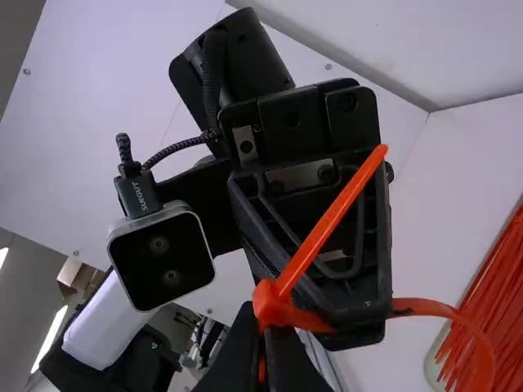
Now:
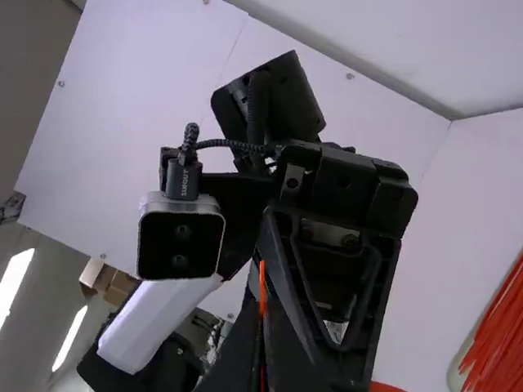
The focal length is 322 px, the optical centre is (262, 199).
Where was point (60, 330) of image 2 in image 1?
[38, 331]
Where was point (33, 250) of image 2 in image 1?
[6, 249]
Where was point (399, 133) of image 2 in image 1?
hidden
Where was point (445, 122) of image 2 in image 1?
[423, 113]
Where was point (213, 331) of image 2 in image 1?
[196, 327]
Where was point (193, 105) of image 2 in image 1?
[168, 96]
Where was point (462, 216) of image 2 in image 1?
[440, 206]
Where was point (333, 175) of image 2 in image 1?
moved
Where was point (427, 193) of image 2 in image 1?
[406, 185]
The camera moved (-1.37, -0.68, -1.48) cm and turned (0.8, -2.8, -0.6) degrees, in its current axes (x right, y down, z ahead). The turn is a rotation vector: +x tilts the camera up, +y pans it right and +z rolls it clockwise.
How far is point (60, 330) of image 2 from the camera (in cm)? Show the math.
In image 1: (38, 331)
Lens distortion: small
With the camera's turn undone = (38, 331) rotated by (-0.8, 2.8, 0.6) degrees = (58, 330)
Parallax in x = 58 - 60 = -2 px, too small to triangulate
Depth: about 360.6 cm
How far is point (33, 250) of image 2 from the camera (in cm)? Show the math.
In image 1: (6, 249)
Lens distortion: small
With the camera's turn undone = (6, 249) rotated by (-0.8, 2.8, 0.6) degrees = (30, 249)
Parallax in x = 30 - 33 = -3 px, too small to triangulate
Depth: about 298.9 cm
